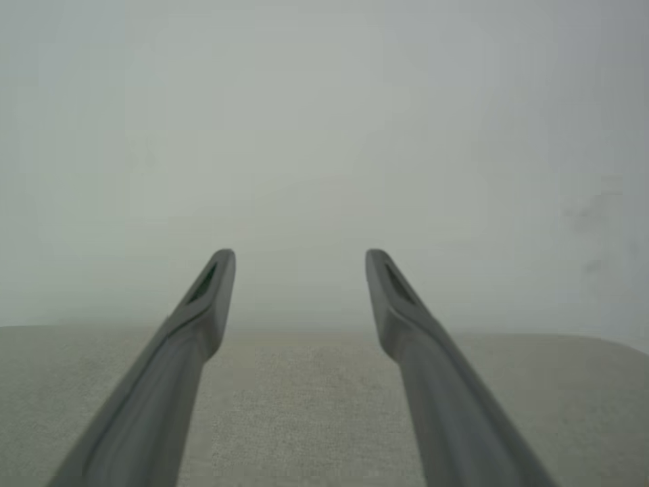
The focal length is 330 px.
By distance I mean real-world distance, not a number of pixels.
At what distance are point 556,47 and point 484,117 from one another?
12.2 centimetres

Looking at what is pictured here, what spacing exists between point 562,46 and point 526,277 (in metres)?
0.35

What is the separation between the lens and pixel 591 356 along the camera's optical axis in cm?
41.2

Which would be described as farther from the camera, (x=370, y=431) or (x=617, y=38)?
(x=617, y=38)

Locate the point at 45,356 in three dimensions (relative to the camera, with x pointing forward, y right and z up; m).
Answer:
(0.444, -0.406, -0.166)

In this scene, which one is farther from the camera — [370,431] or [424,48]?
[424,48]

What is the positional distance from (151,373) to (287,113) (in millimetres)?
513

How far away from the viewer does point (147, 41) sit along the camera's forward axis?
501 mm

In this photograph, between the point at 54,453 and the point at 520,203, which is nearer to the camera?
the point at 54,453

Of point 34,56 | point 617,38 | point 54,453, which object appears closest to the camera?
point 54,453

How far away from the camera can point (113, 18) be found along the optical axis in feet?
1.62

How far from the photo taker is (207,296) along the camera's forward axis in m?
0.09

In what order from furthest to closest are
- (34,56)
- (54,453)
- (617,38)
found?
(34,56), (617,38), (54,453)

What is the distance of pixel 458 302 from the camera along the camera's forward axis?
613 mm

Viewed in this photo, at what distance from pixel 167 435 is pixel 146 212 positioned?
0.64 metres

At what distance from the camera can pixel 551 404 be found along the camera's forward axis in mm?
336

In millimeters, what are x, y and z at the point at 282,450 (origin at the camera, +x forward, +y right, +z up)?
(293, -37, -185)

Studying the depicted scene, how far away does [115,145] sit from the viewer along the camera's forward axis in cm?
56.8

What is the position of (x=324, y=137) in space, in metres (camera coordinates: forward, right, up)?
(0.531, 0.000, 0.169)

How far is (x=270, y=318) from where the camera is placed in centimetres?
66.4

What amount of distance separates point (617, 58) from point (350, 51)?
36.2cm

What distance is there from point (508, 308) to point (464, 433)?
0.63 meters

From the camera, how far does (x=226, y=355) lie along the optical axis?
17.02 inches
